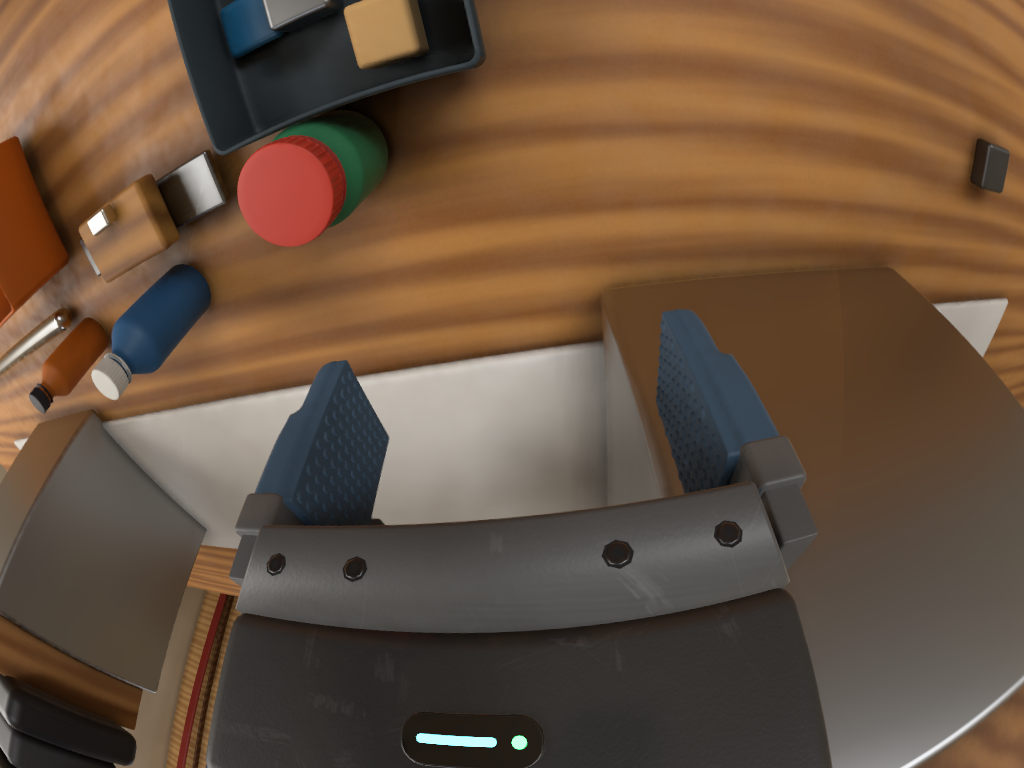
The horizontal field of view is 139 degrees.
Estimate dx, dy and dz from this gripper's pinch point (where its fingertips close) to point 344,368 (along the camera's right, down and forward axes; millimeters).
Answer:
(-50, -4, -9)

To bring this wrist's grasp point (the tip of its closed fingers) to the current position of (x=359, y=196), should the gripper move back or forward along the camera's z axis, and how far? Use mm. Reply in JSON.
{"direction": "forward", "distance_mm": 76}

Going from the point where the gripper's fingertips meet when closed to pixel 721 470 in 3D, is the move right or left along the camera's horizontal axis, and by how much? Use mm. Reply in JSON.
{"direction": "right", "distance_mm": 45}

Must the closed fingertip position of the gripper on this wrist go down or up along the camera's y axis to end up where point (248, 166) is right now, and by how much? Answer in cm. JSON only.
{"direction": "up", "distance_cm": 10.6}

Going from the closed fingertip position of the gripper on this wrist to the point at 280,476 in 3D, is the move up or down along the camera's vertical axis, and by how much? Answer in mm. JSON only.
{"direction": "down", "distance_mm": 23}

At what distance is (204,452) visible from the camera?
445mm

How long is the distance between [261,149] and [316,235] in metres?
0.05

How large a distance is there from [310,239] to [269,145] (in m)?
0.05

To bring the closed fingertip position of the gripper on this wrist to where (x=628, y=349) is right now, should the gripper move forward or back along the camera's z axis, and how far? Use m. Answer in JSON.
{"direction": "forward", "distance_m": 0.121}

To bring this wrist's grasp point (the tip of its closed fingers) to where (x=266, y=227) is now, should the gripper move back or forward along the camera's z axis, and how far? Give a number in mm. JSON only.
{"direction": "forward", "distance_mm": 52}

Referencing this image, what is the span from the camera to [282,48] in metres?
0.17

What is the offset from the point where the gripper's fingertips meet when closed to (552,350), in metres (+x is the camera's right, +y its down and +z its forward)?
(0.034, -0.027, 0.213)

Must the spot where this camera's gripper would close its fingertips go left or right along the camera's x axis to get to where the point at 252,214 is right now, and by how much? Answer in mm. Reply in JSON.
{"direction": "left", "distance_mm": 133}

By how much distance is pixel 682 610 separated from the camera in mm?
50

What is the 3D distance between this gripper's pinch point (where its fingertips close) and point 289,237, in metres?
0.15

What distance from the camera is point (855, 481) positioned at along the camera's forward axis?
6.00 inches

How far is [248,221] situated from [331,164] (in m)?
0.06

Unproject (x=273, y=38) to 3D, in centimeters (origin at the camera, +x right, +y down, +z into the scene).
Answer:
(-14.2, -20.5, 16.3)

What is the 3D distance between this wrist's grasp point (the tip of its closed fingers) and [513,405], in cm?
25.3

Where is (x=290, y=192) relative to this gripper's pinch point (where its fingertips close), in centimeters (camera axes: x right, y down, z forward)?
(-10.7, -9.3, 4.1)
